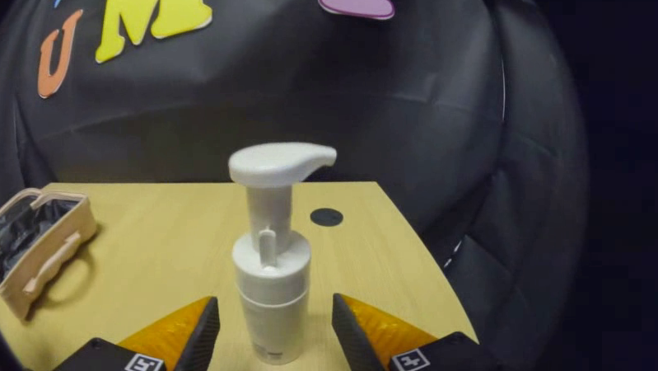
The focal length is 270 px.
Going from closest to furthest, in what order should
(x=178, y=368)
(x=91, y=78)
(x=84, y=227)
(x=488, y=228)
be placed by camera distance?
(x=178, y=368), (x=84, y=227), (x=91, y=78), (x=488, y=228)

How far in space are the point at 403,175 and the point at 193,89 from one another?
1.804ft

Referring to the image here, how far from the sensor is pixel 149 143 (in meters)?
0.55

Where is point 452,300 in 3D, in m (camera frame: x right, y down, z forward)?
(0.172, 0.161, 0.299)

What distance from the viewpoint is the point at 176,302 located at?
25.4 cm

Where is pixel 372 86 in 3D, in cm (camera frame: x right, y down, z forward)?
(10.6, -24.8, 56.3)

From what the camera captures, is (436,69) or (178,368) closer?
(178,368)

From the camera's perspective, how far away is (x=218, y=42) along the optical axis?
18.21 inches

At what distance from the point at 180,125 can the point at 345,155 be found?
15.44 inches

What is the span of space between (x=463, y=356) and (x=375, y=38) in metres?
0.62

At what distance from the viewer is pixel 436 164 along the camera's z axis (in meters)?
0.68

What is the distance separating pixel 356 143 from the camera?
0.62 meters

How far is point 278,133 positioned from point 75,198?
1.468ft

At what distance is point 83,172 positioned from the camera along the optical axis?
0.53 metres

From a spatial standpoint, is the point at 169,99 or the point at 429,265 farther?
the point at 169,99

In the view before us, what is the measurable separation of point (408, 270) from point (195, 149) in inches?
21.05

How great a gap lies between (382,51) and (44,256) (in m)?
0.76

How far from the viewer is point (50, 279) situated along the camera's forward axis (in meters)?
0.21

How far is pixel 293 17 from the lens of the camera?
45.7cm

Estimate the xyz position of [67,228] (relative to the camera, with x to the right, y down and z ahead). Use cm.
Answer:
(-39.3, 6.9, 26.3)

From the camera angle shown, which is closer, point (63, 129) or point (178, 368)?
point (178, 368)

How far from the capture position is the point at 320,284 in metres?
0.32

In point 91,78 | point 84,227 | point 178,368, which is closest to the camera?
point 178,368
